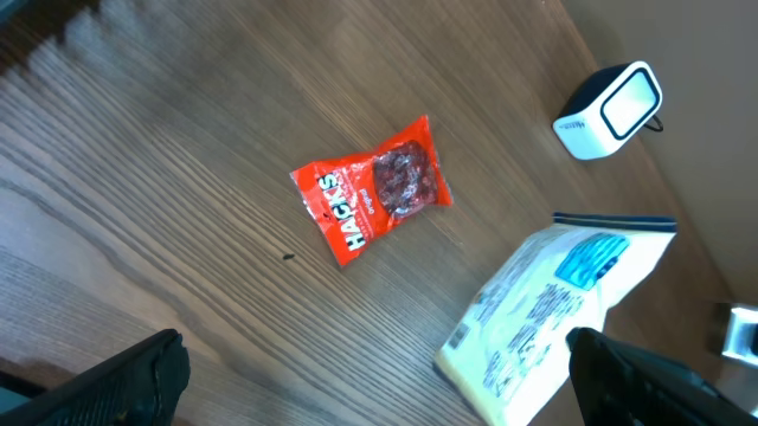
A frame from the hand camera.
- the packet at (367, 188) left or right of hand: left
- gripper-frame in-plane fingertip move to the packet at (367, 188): left 1.4cm and down 8.4cm
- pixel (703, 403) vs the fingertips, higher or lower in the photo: lower
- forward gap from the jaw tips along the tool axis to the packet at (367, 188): 30.9cm
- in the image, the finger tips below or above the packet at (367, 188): below
